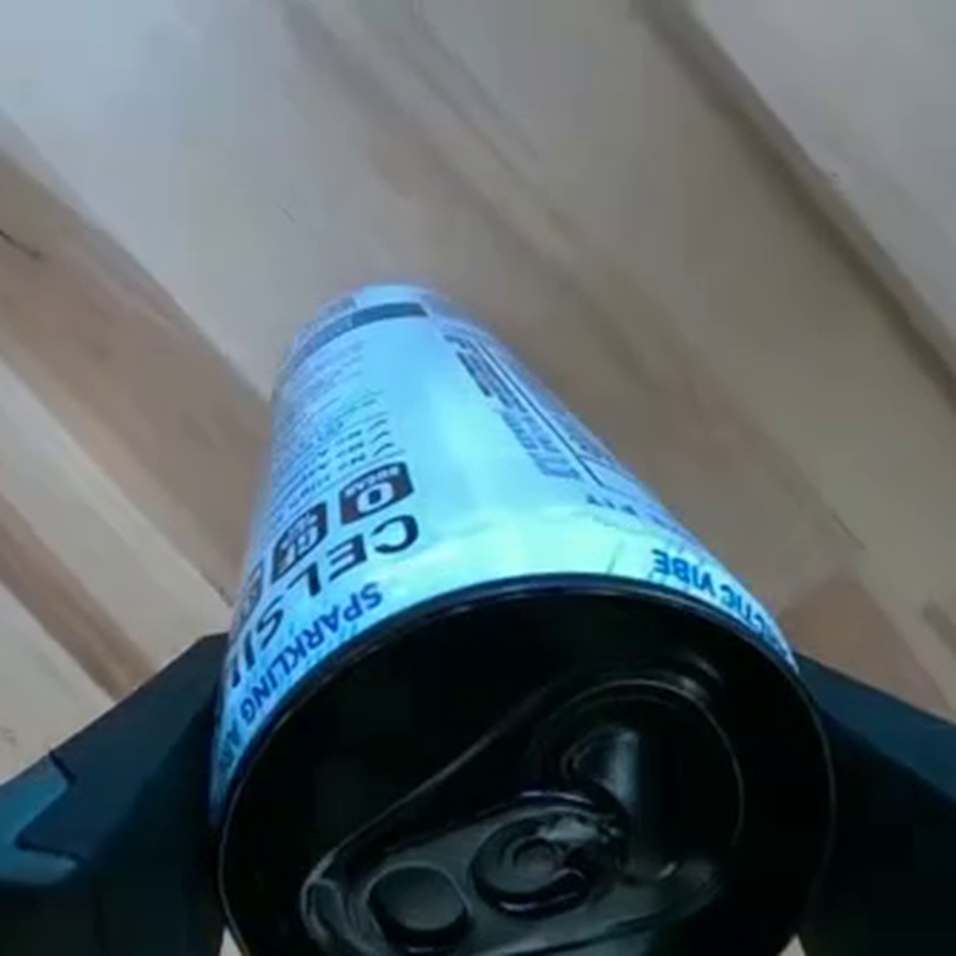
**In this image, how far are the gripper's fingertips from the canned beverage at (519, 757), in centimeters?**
3.4 centimeters

